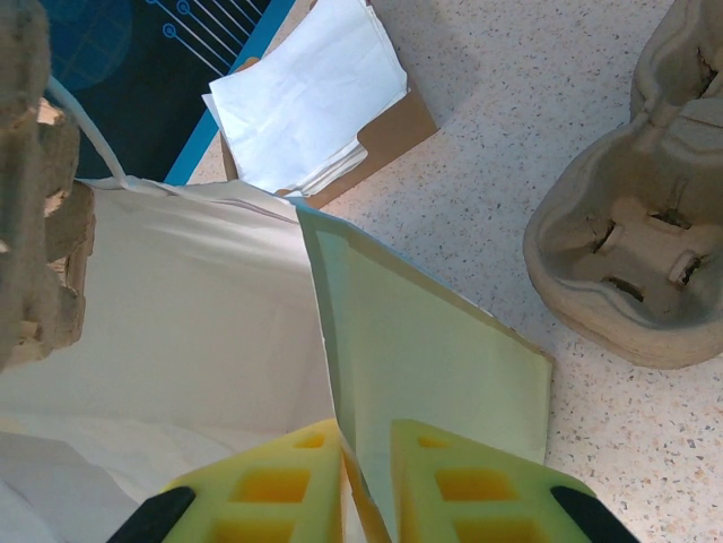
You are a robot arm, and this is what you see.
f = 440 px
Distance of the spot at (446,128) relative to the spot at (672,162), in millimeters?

219 millimeters

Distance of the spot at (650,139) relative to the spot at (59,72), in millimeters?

627 millimeters

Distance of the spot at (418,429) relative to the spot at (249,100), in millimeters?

502 millimeters

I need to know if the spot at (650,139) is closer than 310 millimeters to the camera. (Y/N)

Y

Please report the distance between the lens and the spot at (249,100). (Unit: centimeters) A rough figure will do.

51 centimeters

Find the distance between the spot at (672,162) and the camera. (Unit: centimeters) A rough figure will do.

22 centimeters

